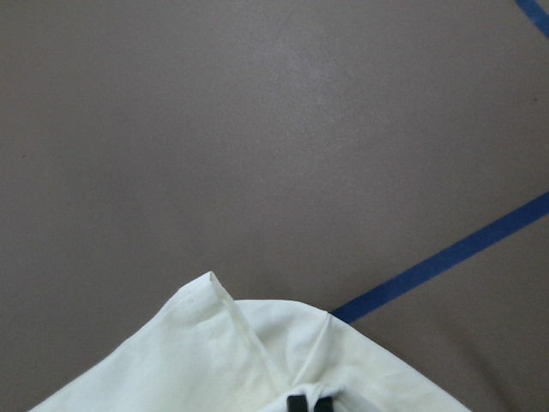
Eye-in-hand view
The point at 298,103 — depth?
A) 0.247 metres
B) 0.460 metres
A
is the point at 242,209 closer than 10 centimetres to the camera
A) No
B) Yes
A
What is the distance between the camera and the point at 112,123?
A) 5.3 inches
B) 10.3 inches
B
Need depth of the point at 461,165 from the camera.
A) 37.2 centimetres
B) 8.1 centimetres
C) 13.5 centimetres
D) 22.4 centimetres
D
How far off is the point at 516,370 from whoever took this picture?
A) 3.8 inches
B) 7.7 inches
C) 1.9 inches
B
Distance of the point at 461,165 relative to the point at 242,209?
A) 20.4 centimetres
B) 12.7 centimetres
B
